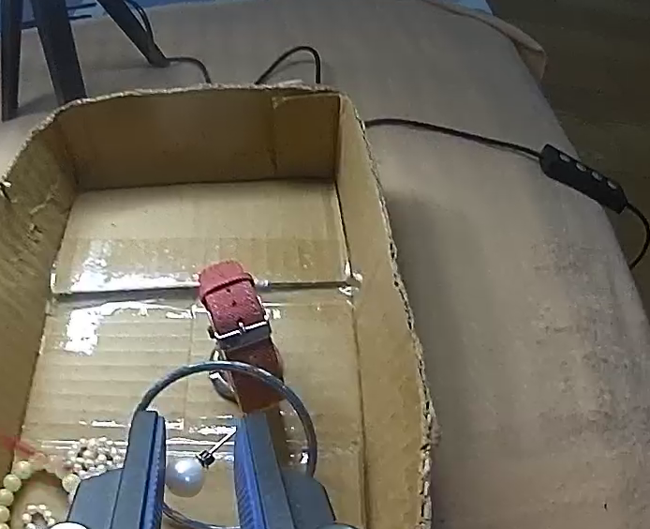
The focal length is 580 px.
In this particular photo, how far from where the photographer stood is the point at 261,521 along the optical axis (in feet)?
0.279

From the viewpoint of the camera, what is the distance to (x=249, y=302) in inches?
8.23

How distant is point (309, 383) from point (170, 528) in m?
0.087

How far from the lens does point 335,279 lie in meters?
0.284

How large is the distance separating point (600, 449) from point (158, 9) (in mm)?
482

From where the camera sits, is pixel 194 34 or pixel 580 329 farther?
pixel 194 34

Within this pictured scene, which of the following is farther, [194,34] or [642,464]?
[194,34]

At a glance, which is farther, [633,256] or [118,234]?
[633,256]

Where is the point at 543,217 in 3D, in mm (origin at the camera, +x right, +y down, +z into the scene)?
(133, -28, 330)

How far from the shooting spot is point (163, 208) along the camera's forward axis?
0.311 meters

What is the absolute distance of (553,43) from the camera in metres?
1.117

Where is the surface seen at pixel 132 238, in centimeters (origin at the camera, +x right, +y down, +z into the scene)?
(-10.2, -1.4, 29.4)

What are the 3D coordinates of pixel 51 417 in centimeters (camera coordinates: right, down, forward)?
(-12.1, 7.0, 23.3)

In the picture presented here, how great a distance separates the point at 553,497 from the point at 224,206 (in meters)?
0.225

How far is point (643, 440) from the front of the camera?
246 mm

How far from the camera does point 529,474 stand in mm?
233

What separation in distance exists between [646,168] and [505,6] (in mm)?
547

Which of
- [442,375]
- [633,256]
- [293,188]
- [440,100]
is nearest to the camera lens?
[442,375]

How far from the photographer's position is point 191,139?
30.5 cm

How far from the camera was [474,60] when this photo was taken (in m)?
0.434

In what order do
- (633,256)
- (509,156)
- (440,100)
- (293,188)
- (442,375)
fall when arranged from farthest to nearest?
(633,256), (440,100), (509,156), (293,188), (442,375)

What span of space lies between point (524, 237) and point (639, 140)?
0.803m

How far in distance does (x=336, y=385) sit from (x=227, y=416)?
50 millimetres
